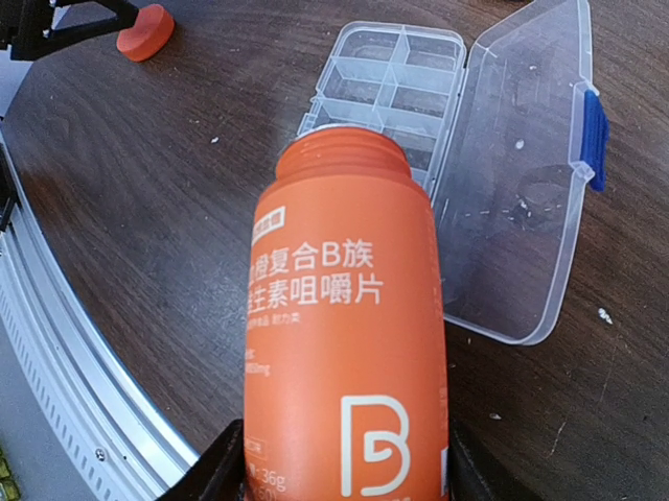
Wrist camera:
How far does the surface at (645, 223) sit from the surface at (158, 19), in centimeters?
35.2 centimeters

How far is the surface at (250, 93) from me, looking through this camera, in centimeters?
19.4 centimeters

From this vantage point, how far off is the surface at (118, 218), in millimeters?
214 millimeters

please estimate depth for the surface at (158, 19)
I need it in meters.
0.222 meters

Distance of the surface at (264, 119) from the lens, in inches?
7.4 inches

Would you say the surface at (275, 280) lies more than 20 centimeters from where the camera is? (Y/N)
N

